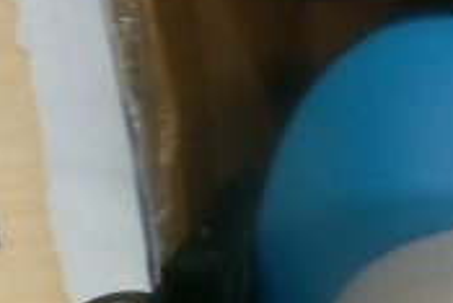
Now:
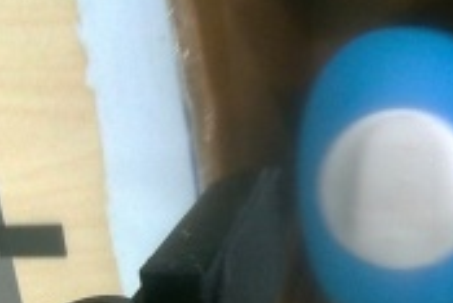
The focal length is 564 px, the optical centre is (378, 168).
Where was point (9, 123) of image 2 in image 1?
out of view
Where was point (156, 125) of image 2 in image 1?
[107, 97]
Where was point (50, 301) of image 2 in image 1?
out of view
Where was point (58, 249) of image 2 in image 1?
out of view
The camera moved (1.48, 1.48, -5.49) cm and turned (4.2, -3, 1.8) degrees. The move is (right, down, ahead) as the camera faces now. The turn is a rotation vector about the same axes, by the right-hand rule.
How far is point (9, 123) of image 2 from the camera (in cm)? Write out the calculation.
In image 1: out of view, so can't triangulate
Depth ~ 33.8 cm
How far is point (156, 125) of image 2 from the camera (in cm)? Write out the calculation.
In image 1: (107, 97)
Lens distortion: small
Without the rotation = (107, 97) rotated by (-4.2, 3, -1.8) degrees = (143, 148)
Shift in y = 148 - 125 = 23 px
Pixels from centre = 148 - 168 = -20 px
Depth = (focal length * move down - pixels from centre * move ahead) / shift = (564 * 1.48 - (-20) * (-5.49)) / 23 = (834.72 - 109.8) / 23 = 724.92 / 23 = 31.5 cm
